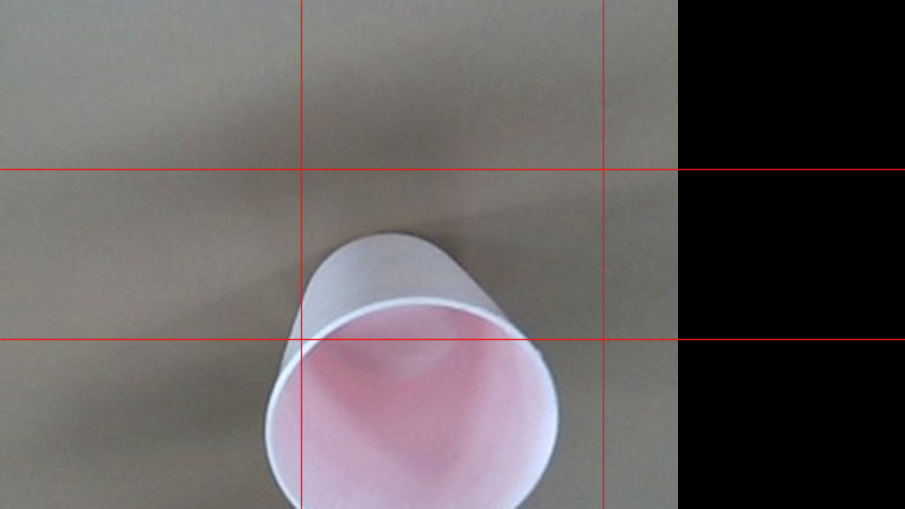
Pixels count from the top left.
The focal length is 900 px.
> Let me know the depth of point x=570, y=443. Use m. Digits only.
0.326
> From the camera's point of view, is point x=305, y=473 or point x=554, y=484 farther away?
point x=554, y=484
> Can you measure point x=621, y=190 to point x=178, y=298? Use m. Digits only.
0.151
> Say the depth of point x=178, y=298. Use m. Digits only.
0.300
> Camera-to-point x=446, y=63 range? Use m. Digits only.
0.279
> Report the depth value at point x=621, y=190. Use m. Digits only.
0.295
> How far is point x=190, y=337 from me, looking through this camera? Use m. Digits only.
0.305
